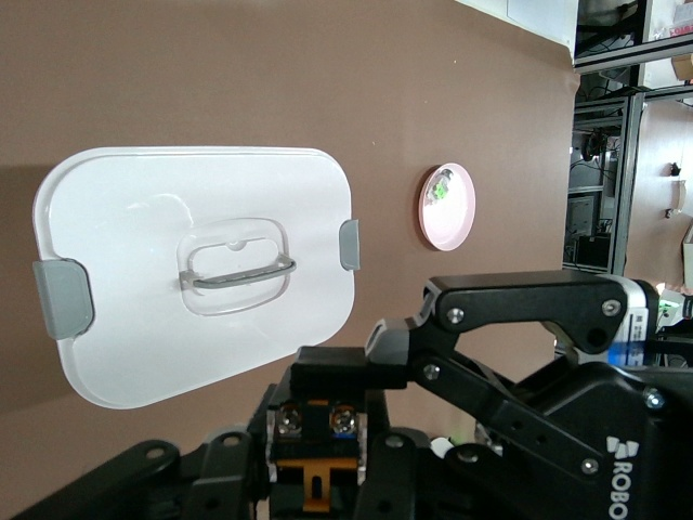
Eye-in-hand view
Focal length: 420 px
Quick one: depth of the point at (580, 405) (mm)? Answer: around 127mm
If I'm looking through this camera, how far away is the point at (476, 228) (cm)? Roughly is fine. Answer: around 99cm
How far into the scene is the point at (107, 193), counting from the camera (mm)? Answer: around 347mm
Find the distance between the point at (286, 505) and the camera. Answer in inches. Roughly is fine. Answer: around 5in
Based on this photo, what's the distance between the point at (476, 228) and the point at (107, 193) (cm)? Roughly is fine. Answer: around 82cm
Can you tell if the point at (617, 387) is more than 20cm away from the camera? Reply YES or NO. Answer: NO
